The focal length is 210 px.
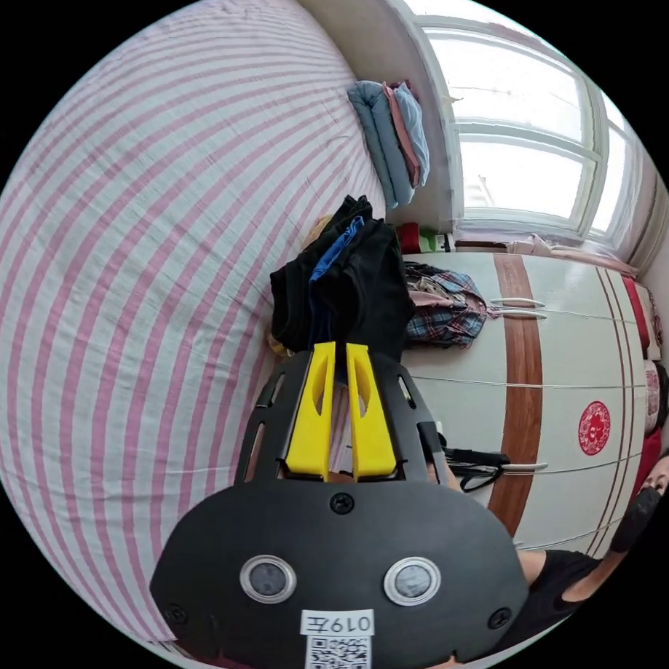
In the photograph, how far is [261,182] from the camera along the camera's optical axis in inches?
10.69

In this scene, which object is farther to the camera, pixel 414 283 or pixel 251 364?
pixel 414 283

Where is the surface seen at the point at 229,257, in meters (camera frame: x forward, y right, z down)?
(0.246, -0.141, -0.105)

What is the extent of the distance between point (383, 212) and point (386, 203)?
0.467 ft

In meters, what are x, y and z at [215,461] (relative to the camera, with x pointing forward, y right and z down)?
(0.215, -0.161, 0.169)

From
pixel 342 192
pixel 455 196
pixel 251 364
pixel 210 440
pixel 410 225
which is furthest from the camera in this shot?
pixel 410 225

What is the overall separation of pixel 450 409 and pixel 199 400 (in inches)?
47.78

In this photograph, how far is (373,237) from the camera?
304 mm

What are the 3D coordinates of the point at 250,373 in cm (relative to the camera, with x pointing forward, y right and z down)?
(28.4, -12.3, 5.6)

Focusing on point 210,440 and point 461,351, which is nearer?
point 210,440

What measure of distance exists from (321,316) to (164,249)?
0.203 metres

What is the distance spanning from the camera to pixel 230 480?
0.229m

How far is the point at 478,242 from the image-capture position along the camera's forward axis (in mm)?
1507

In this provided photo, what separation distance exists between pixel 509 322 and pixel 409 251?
961 mm

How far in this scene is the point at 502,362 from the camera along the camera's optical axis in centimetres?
97.4

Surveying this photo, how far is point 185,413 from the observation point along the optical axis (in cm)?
19.2

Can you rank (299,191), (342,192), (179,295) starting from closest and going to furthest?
(179,295) → (299,191) → (342,192)

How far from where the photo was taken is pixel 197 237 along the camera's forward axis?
0.201m

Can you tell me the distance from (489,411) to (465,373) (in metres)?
0.268

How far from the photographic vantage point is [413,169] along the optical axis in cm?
74.6

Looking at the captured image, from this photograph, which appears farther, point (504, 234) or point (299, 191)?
point (504, 234)

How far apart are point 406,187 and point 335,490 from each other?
3.793ft

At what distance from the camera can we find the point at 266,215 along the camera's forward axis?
29.3 centimetres
